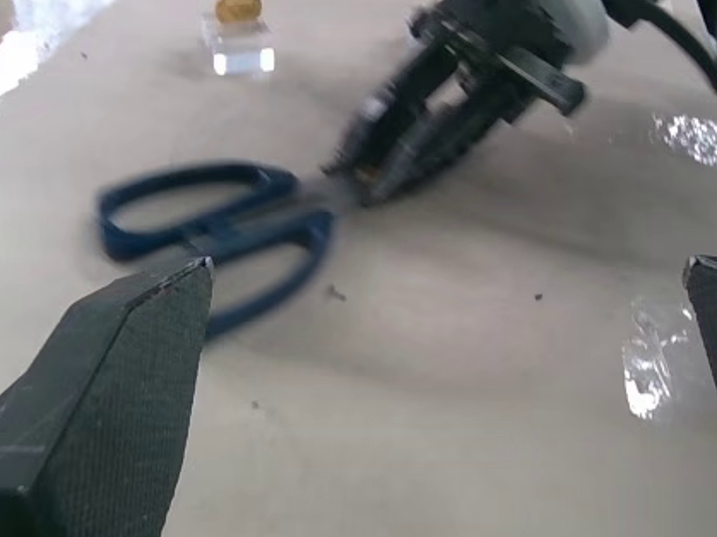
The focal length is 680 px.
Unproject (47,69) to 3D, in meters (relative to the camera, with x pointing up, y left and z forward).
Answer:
(0.093, 0.145, 0.315)

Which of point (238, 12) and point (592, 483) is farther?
point (238, 12)

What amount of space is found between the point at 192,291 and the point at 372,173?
0.185 meters

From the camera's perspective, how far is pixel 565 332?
0.228 metres

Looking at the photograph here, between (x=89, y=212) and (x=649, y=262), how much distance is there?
0.211 metres

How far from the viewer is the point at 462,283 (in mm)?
240

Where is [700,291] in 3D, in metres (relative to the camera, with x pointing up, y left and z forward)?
(-0.003, -0.050, 0.097)

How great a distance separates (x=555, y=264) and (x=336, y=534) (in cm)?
13.0

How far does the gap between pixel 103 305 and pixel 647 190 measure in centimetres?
26.1

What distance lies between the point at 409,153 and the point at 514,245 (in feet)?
0.178

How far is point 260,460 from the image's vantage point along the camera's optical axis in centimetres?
18.7

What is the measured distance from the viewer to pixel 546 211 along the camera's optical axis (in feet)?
0.886

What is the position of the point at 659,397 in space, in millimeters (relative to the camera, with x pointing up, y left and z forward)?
(-41, -96, 212)

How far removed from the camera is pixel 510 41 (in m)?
0.252

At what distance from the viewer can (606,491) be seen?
18.7 centimetres

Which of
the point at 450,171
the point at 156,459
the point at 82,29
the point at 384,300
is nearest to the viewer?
the point at 156,459

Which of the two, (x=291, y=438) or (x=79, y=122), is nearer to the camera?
(x=291, y=438)

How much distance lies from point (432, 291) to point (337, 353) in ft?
0.141

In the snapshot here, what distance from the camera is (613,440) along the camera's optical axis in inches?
7.86

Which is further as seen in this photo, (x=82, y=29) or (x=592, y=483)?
(x=82, y=29)

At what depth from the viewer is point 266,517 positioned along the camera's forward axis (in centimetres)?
17.6

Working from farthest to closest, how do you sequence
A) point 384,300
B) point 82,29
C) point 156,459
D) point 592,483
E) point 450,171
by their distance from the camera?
1. point 82,29
2. point 450,171
3. point 384,300
4. point 592,483
5. point 156,459

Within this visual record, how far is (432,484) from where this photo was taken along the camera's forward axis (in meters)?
0.185
